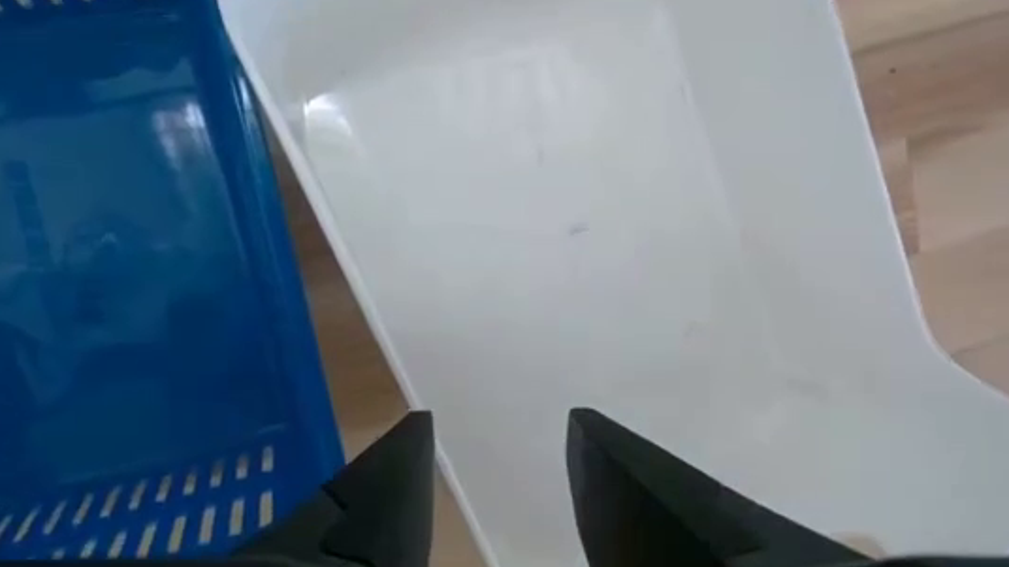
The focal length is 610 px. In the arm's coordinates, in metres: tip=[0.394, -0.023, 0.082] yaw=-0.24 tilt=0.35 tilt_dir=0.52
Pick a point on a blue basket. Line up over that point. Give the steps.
Blue basket: at (61, 270)
Where the gripper would land: (407, 364)
Error right in the image: about -0.096 m
Error up in the image: about 0.031 m
Image right, in the arm's axes = (cos(yaw), sin(yaw)) = (cos(-0.24), sin(-0.24)) = (0.971, -0.238)
Image up, in the arm's axes = (-sin(yaw), cos(yaw)) = (0.238, 0.971)
Move = error right * image right + error up * image up = -0.096 * (0.971, -0.238) + 0.031 * (0.238, 0.971) = (-0.086, 0.053) m
New position = tip + move = (0.394, -0.023) + (-0.086, 0.053) = (0.308, 0.030) m
Length of the move = sqrt((-0.086)^2 + 0.053^2) = 0.101 m
Lined up before moving (within 0.02 m)? 0.101 >= 0.02, so no
